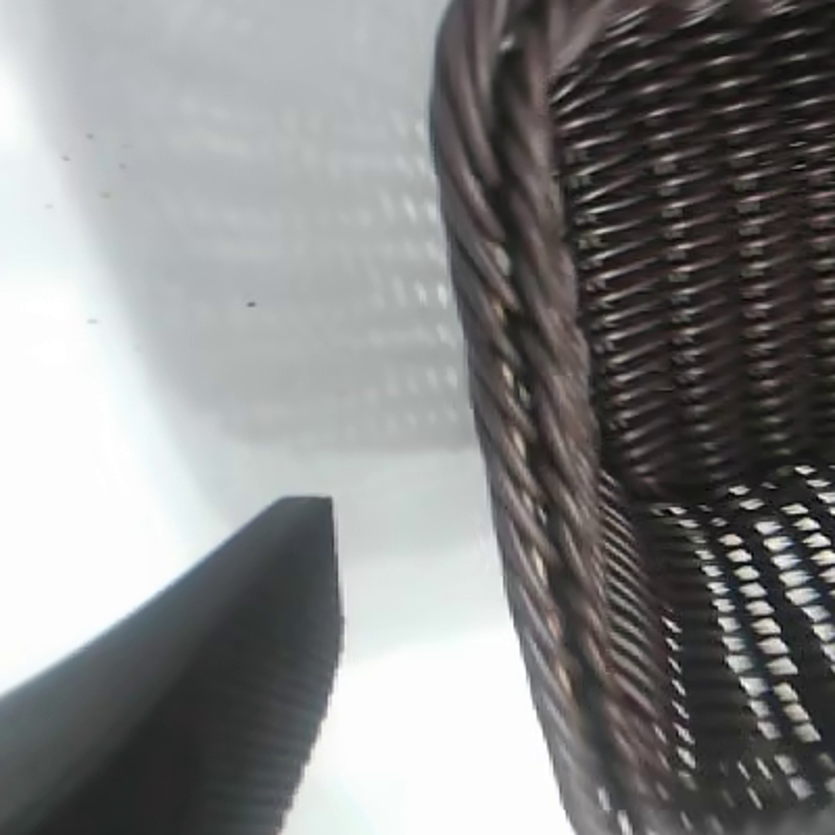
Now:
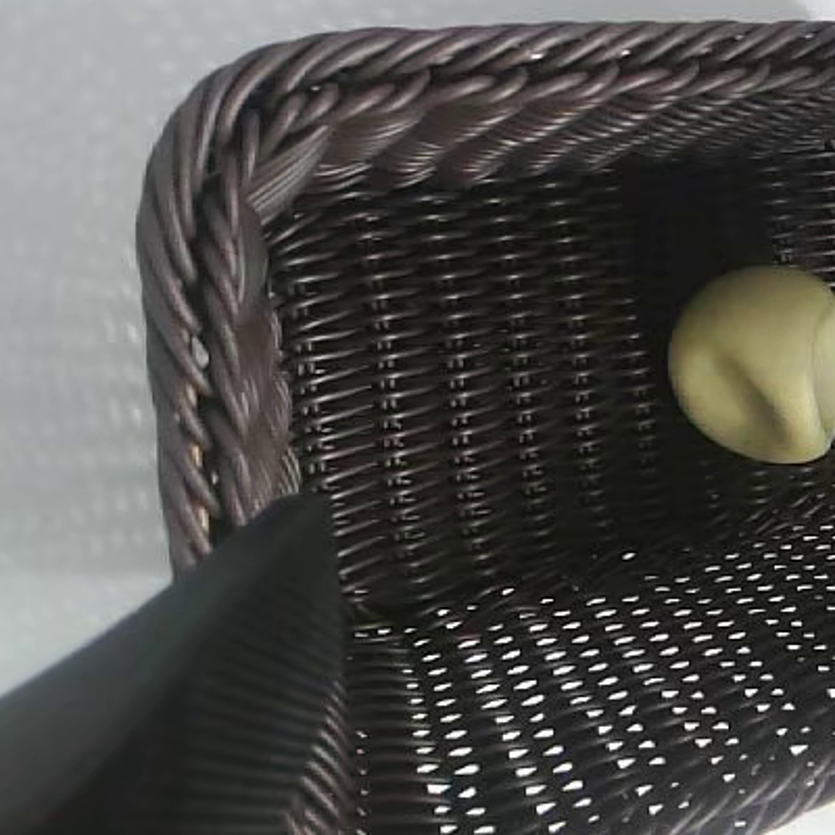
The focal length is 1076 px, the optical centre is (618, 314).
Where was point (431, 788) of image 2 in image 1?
[747, 687]
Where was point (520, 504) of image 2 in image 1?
[818, 377]
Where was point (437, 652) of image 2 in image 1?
[737, 536]
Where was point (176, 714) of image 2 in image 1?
on the gripper
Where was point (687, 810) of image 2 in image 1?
out of view
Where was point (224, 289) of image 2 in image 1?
[530, 190]
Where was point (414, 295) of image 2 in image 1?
[701, 150]
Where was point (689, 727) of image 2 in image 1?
out of view
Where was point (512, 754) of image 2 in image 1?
[832, 659]
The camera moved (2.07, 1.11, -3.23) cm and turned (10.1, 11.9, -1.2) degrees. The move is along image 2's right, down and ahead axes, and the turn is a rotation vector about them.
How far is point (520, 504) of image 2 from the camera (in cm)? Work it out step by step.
Match in image 1: (818, 377)
Lens distortion: small
With the camera's turn undone = (818, 377) rotated by (-10.1, -11.9, 1.2) degrees = (591, 571)
Parallax in x = 591 − 520 = 71 px
Pixels from centre = 591 − 618 = -27 px
Depth = (focal length × move right − pixels from centre × move ahead) / parallax = (1076 × 2.07 − (-27) × (-3.23)) / 71 = (2227.32 − 87.21) / 71 = 2140.11 / 71 = 30.1 cm
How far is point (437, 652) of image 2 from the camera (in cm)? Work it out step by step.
Match in image 1: (737, 536)
Lens distortion: small
With the camera's turn undone = (737, 536) rotated by (-10.1, -11.9, 1.2) degrees = (505, 744)
Parallax in y = 744 − 652 = 92 px
Pixels from centre = 744 − 314 = 430 px
Depth = (focal length × move down − pixels from centre × move ahead) / parallax = (1076 × 1.11 − 430 × (-3.23)) / 92 = (1194.36 − (-1388.9)) / 92 = 2583.26 / 92 = 28.1 cm
